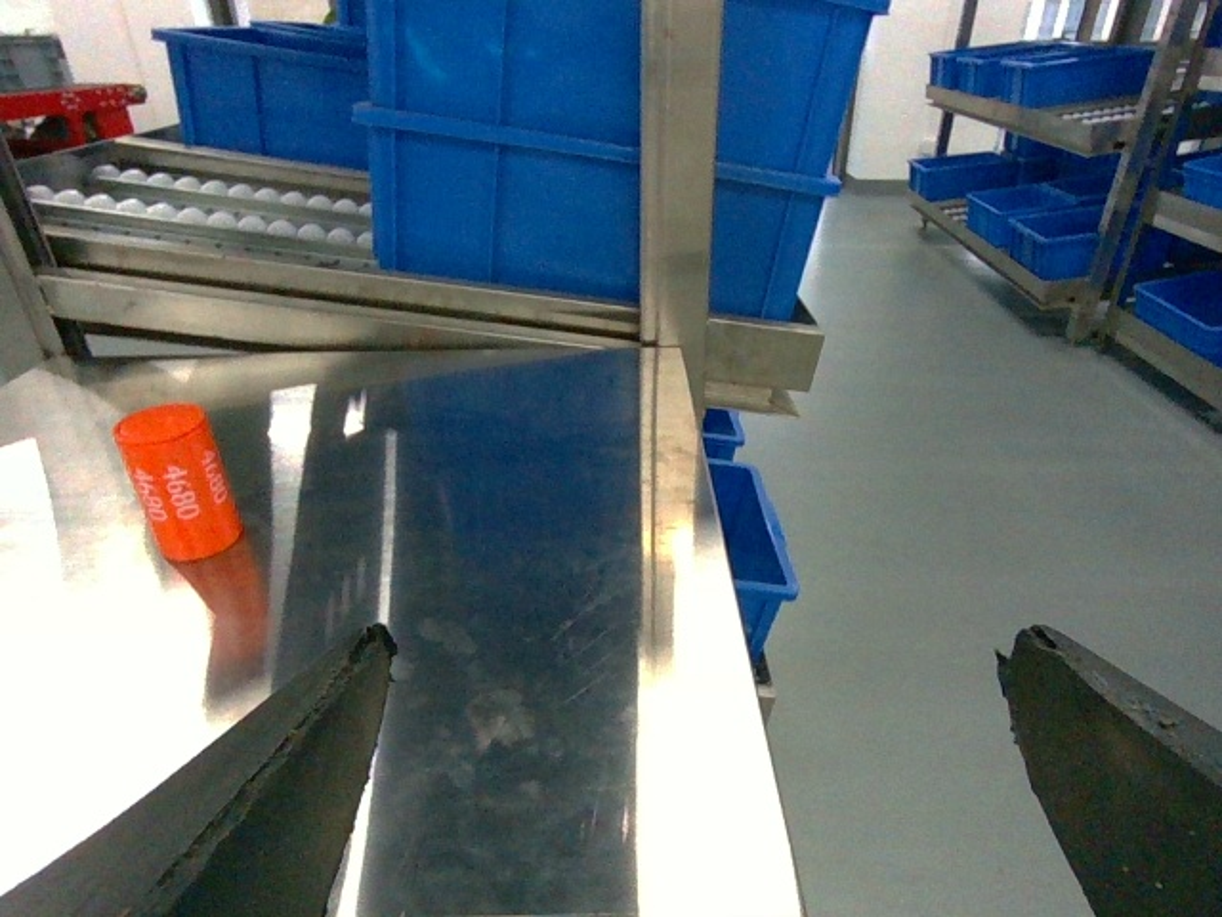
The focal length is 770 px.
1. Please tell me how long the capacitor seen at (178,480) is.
3.7 inches.
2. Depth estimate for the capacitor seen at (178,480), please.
17.0 inches.
